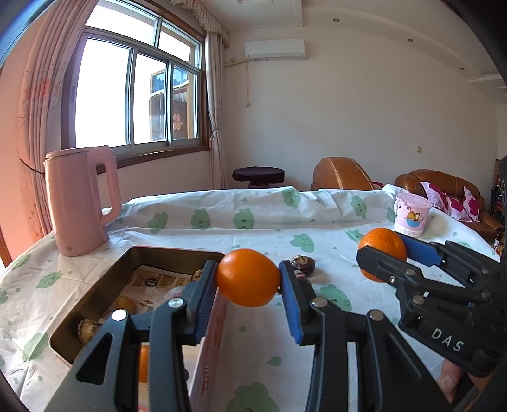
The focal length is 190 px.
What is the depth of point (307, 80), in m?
1.971
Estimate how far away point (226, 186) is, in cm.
249.5
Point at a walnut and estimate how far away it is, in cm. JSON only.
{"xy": [304, 264], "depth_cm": 25.6}
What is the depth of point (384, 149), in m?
2.021
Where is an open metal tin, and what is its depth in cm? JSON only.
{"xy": [94, 290], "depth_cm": 15.9}
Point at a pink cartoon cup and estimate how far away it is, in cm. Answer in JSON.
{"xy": [412, 214], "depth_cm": 32.4}
